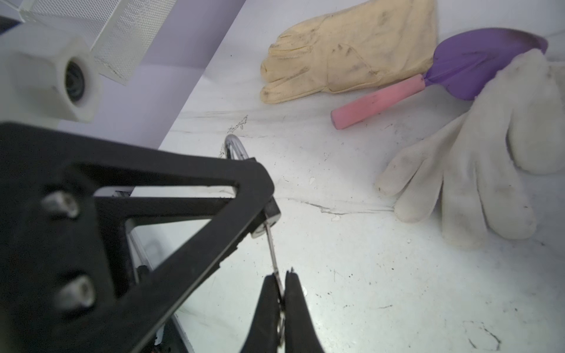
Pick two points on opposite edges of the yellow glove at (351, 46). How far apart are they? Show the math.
Actual size ≈ 24.1 cm
Opposite edges: (263, 61), (436, 32)
Size in pixels = √((436 - 263)² + (61 - 32)²) = 175 px
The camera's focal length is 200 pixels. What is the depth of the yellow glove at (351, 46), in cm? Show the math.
Distance from the camera = focal length · actual size / size in pixels = 200 · 24.1 / 175 = 27.5 cm
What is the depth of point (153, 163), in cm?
6.5
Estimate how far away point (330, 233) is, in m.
0.243
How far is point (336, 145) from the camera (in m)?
0.267
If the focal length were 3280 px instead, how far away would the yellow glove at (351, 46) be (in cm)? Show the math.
Distance from the camera = focal length · actual size / size in pixels = 3280 · 24.1 / 175 = 451.7 cm
